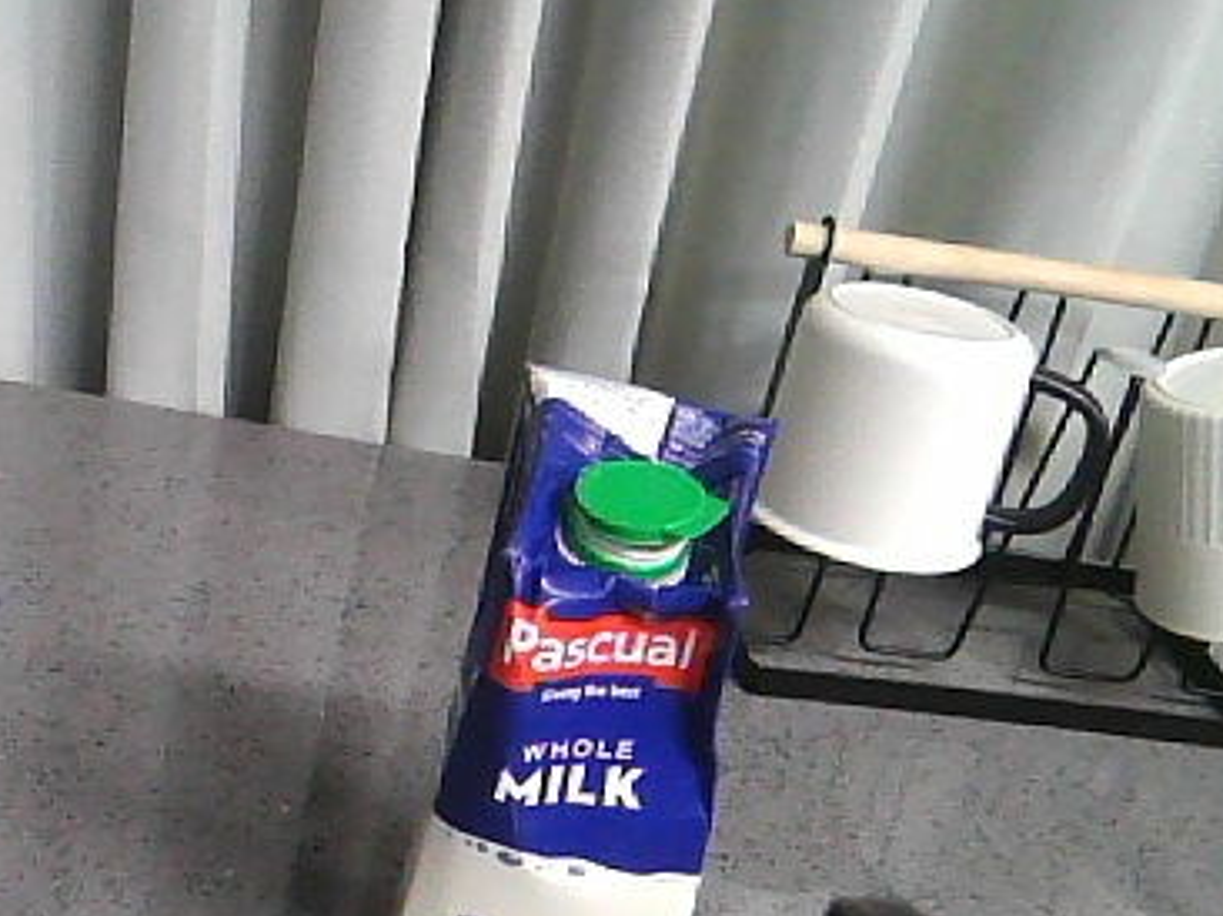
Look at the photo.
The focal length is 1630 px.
### How wide is the cup seen at (x=907, y=386), so I know how far to open the claw? Roughly is fine.
5 inches.

